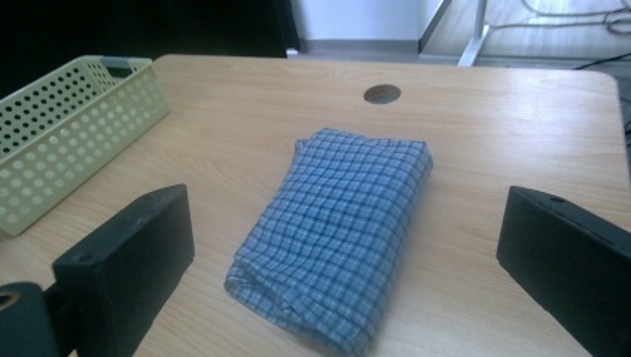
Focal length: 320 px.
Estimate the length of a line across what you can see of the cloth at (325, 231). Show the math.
True size ≈ 18.3 cm
Endpoints: (293, 329), (357, 136)
Apparent size = √((357 − 293)² + (329 − 136)²) = 203 px
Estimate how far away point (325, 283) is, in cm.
22.4
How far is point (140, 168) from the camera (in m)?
0.434
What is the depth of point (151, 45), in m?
1.159
